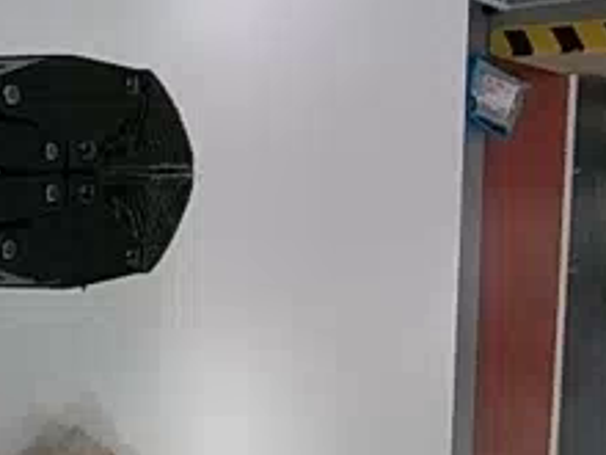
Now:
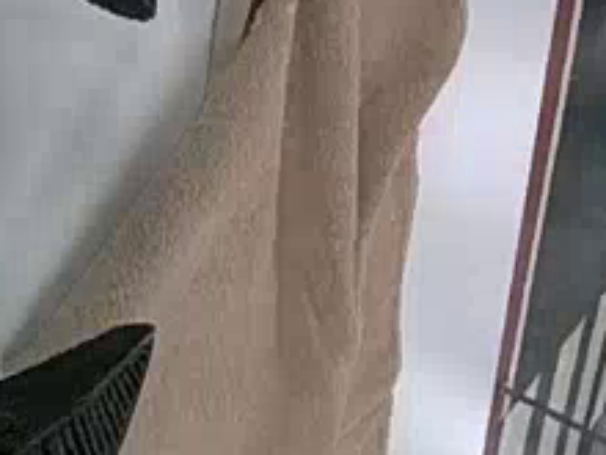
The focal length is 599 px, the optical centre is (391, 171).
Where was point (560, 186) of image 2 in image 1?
[574, 378]
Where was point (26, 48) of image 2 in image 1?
out of view
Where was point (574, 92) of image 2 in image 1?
[575, 281]
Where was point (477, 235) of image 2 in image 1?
out of view
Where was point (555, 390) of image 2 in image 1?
out of view
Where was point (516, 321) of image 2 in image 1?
out of view
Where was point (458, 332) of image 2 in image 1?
out of view
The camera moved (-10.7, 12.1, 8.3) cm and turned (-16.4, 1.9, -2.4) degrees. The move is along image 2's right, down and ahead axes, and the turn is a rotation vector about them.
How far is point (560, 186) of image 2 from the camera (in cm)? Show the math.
In image 1: (574, 378)
Lens distortion: small
Corrected for the turn = (574, 378) rotated by (16.4, -1.9, 2.4) degrees = (538, 204)
Shift in x = 538 − 560 = -22 px
Pixels from centre = 538 − 391 = 147 px
Depth = (focal length × move right − pixels from centre × move ahead) / shift = (599 × (-10.7) − 147 × 8.3) / (-22) = (-6409.3 − 1220.1) / (-22) = -7629.4 / (-22) = 346.8 cm
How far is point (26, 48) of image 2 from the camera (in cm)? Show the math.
In image 1: out of view, so can't triangulate
Depth by eye ≈ 22.9 cm
